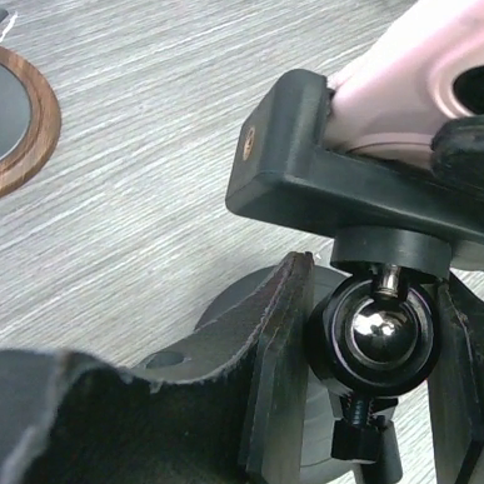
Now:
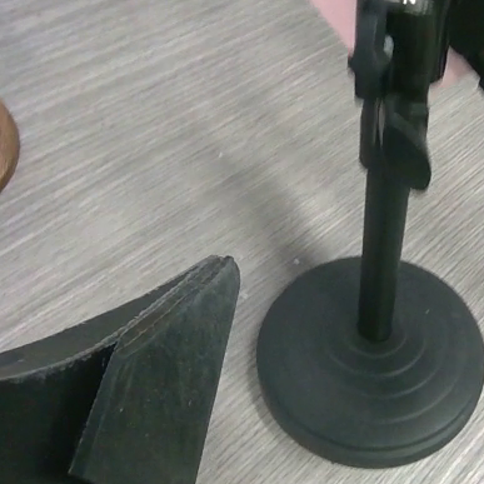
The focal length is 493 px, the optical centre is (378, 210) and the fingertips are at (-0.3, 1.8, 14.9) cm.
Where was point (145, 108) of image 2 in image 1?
[182, 94]
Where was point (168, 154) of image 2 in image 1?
[201, 142]
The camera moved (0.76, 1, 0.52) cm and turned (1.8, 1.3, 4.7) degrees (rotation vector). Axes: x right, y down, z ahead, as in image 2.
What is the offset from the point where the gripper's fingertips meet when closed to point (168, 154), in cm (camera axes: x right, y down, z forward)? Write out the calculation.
Same point in image 1: (201, 142)
Lens distortion: small
With the camera's turn undone = (201, 142) rotated by (-1.8, -1.3, -4.7) degrees = (185, 172)
Disparity in y = 172 - 154 = 18 px
Pixels from centre = 172 - 210 = -38 px
Depth = (focal length * move down - pixels from centre * move ahead) / disparity = (493 * 1 - (-38) * 0.52) / 18 = (493 - (-19.76)) / 18 = 512.76 / 18 = 28.5 cm
Right of the camera ≈ -12.3 cm
Down from the camera ≈ -3.3 cm
Offset = (right, down, depth) - fingertips = (-12.3, -3.3, 28.5) - (-0.3, 1.8, 14.9) = (-12.0, -5.1, 13.6) cm
Is that point where the fingertips would close? no
